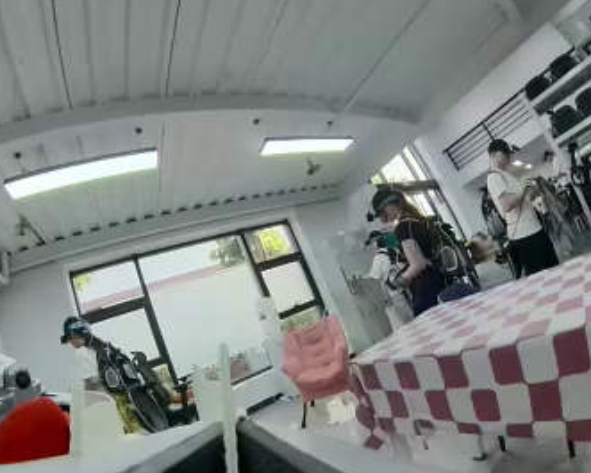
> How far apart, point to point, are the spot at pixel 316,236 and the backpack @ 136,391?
339cm.
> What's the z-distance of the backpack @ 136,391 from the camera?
165cm.
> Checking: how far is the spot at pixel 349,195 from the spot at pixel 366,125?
152cm.
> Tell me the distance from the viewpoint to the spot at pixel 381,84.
288cm.
